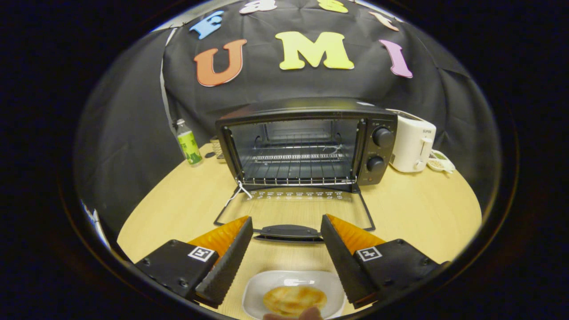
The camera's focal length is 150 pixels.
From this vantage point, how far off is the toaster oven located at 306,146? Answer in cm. about 42.5 cm
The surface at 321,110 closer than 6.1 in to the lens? no
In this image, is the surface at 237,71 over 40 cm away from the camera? yes
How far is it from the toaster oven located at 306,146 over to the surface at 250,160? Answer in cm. about 17.5 cm
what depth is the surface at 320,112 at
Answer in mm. about 205 mm
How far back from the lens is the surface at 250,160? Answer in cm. about 34.7 cm
